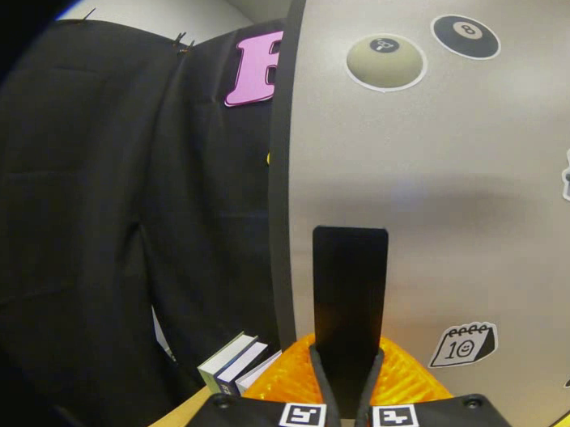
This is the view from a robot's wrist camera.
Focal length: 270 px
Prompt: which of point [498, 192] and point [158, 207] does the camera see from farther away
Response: Point [158, 207]

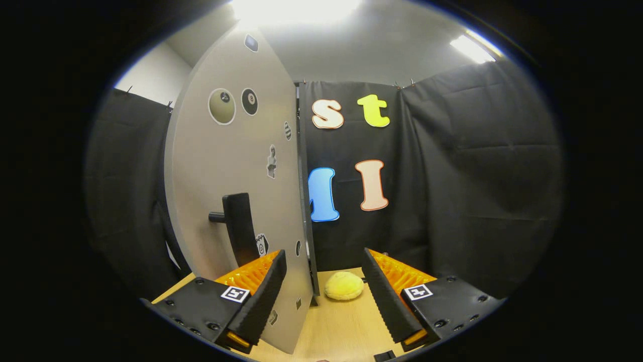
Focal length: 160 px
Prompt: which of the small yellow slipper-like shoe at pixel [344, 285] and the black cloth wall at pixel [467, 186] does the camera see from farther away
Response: The black cloth wall

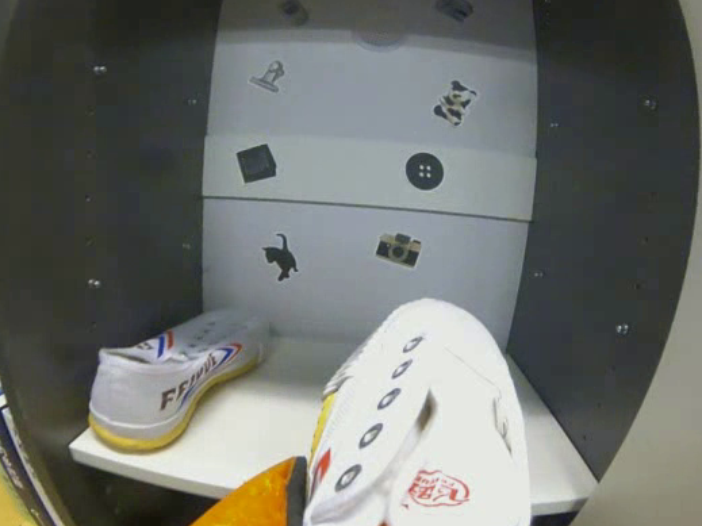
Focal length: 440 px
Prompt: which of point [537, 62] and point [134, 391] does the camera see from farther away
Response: Point [537, 62]

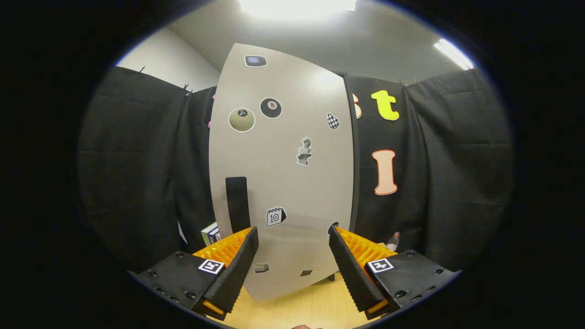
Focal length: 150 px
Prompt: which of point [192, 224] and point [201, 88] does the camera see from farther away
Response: Point [201, 88]

